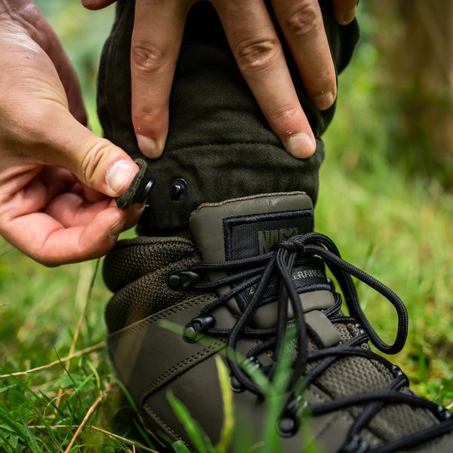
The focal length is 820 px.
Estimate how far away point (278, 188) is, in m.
0.464
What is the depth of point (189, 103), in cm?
46.5
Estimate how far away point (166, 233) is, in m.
0.475
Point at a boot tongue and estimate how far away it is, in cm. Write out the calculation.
Pixel: (257, 239)
Edge pixels: (213, 203), (335, 337)
Size in pixels = sqrt((335 - 213)**2 + (337 - 203)**2) = 181 px
True size ~ 10.0 cm
Depth = focal length * true size / size in pixels = 820 * 10.0 / 181 = 45.3 cm
